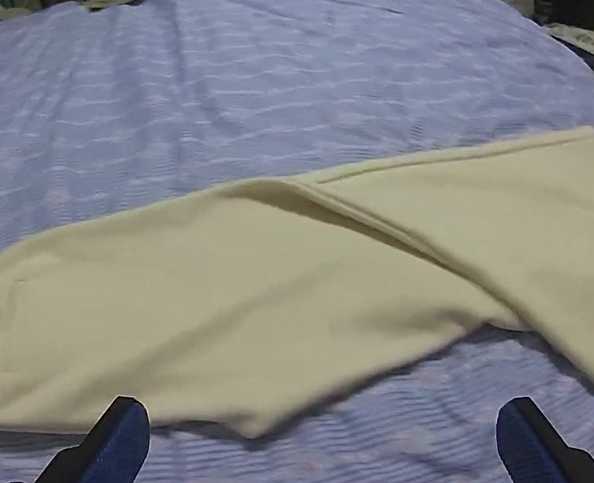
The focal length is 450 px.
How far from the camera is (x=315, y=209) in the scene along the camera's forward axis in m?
0.467

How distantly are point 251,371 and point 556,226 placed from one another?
384 mm

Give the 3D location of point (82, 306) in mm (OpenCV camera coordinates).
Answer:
(-199, 56, 383)

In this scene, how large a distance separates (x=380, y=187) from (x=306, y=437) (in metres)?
0.286

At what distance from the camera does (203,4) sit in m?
0.882

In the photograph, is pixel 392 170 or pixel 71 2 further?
pixel 71 2

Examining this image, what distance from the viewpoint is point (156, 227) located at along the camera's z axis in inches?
17.60

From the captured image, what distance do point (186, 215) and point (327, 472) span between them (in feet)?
0.931

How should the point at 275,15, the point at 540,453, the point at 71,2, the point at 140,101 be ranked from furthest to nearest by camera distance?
the point at 71,2
the point at 275,15
the point at 140,101
the point at 540,453

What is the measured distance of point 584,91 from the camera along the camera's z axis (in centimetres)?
74.1

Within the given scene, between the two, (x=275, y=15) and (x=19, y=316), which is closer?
(x=19, y=316)

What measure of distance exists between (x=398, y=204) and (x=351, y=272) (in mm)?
110

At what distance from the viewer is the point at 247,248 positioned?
44.5cm

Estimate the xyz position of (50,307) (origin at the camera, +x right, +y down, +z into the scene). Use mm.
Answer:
(-232, 57, 376)

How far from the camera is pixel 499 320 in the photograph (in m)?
0.377

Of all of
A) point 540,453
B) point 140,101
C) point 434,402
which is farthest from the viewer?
point 140,101

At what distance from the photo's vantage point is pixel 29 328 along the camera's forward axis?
0.358 meters

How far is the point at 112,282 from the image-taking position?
1.331 feet

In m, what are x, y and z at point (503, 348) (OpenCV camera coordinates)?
(0.190, 0.096, 0.378)

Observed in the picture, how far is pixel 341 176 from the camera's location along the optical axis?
51.1 cm

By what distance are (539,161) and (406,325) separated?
1.131 ft

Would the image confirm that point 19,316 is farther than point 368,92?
No

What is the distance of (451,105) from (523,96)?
0.167 metres
